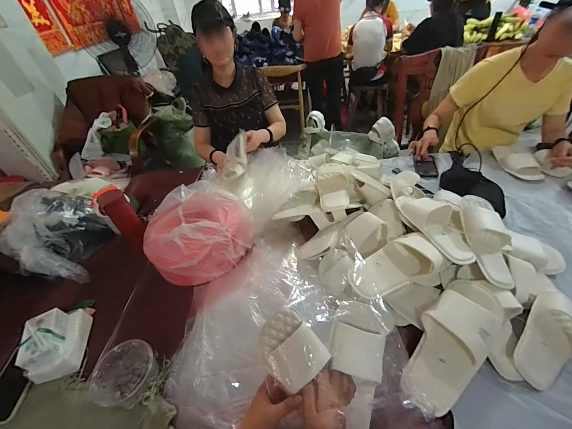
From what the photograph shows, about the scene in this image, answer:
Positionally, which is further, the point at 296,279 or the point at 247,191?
the point at 247,191

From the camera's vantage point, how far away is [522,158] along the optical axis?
887 millimetres

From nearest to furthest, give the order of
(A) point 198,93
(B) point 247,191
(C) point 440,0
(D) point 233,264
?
(D) point 233,264 < (B) point 247,191 < (A) point 198,93 < (C) point 440,0

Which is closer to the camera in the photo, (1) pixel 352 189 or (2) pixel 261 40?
(1) pixel 352 189

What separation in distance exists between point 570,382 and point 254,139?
108.5 cm

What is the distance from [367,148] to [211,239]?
962 millimetres

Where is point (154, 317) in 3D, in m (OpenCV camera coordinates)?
(-0.448, 0.350, 0.854)

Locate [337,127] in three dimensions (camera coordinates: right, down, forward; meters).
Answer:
(0.495, -0.835, 2.410)

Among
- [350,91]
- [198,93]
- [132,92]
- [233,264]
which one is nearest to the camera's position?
[233,264]

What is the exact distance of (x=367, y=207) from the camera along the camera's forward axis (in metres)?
0.770

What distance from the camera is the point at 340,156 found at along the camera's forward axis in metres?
1.036

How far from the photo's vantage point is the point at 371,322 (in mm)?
469

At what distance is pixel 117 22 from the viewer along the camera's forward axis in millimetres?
1605

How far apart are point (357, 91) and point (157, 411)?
246.8cm

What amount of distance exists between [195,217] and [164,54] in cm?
233.1

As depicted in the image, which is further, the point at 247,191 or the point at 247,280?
the point at 247,191

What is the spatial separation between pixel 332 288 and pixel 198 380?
347 mm

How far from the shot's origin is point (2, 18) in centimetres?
134.8

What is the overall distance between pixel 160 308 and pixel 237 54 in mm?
2398

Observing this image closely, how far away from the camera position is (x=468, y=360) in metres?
0.476

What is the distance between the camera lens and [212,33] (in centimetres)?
100.6

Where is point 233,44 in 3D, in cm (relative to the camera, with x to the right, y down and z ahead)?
(-22.5, -72.2, 107.0)

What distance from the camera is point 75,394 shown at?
0.506 m
